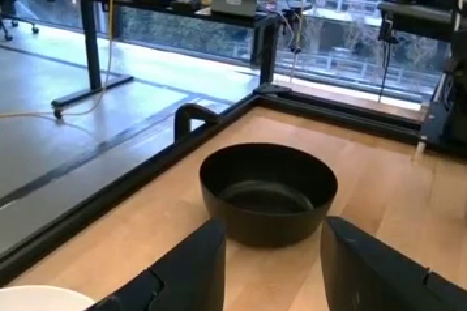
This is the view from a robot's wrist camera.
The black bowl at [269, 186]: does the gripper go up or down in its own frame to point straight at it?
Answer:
Down.
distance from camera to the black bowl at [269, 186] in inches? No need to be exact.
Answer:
22 in.
